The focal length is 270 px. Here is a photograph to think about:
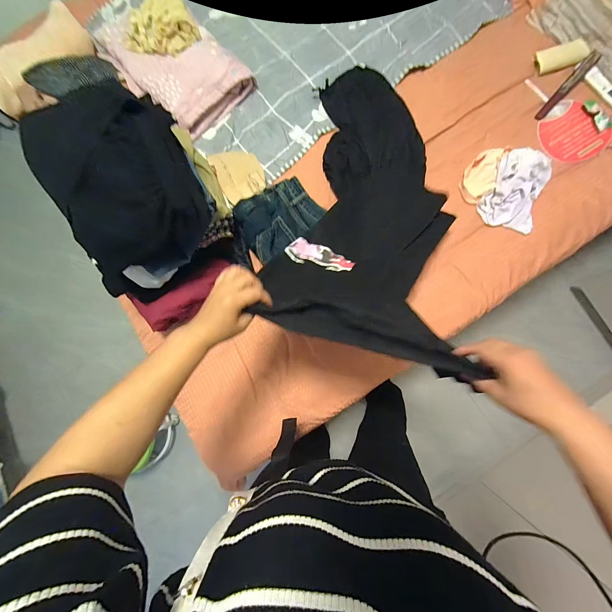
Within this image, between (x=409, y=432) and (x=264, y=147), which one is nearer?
(x=264, y=147)

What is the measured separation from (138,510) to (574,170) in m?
2.069

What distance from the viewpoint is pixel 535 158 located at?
2.584 ft

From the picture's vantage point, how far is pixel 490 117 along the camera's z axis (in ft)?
2.920

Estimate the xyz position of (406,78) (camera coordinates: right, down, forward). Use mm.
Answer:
(337, -761, 895)

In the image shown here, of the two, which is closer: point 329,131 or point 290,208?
point 290,208

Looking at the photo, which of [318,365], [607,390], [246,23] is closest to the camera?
[318,365]

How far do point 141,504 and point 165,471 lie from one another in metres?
0.141

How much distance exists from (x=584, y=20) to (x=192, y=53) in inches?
50.90

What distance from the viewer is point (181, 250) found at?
0.596m

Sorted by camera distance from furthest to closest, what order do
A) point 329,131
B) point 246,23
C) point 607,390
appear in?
point 607,390 → point 246,23 → point 329,131

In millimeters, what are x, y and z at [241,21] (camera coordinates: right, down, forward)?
(-250, -1106, 1042)

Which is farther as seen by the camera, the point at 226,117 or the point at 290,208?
the point at 226,117

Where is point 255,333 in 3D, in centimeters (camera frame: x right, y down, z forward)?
(-14.8, 8.1, 78.6)

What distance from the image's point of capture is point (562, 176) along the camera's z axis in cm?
83.3

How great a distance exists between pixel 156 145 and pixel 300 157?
0.479 meters

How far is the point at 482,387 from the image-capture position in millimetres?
345

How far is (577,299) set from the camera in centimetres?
126.4

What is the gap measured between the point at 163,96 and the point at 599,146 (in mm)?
1380

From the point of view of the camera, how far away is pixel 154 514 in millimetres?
1206

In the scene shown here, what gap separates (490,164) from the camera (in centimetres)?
80.7

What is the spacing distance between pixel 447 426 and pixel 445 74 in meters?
1.447

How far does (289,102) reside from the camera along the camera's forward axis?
2.961 feet
